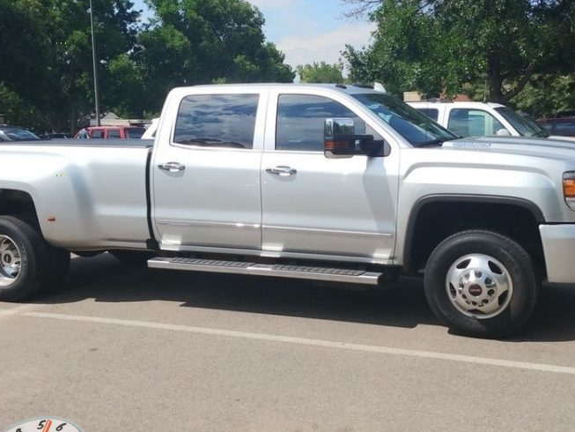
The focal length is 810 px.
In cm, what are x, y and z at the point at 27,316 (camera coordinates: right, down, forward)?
(-230, 88, 728)

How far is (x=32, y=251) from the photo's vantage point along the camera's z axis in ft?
25.0

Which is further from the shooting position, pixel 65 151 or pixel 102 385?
pixel 65 151

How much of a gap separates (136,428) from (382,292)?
3.83 meters

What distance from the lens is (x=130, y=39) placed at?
196 ft

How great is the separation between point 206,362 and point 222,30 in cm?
6758

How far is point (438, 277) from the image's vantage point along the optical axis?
20.4 ft

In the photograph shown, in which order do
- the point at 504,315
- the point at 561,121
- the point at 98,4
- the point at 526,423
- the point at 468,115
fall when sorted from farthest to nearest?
the point at 98,4 > the point at 561,121 > the point at 468,115 > the point at 504,315 > the point at 526,423

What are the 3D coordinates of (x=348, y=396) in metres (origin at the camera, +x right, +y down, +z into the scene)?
(0.38, 1.11, 5.07)

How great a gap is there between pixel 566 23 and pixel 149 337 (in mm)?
20992

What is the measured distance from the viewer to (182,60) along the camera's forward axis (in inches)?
2461

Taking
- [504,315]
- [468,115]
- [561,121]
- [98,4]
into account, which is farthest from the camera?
[98,4]

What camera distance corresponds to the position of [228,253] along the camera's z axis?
7041mm

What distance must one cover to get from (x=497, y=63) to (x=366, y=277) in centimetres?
2145

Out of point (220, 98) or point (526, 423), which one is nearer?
point (526, 423)

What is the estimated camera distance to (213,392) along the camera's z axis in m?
5.18

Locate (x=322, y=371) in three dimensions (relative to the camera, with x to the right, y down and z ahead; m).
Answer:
(0.24, 1.05, 5.56)

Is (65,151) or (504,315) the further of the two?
(65,151)

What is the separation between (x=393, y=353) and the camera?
593cm

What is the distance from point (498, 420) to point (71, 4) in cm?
5133

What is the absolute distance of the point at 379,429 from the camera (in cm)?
454

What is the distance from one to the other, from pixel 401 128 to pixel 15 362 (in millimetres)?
3504

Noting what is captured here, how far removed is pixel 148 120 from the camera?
207 ft
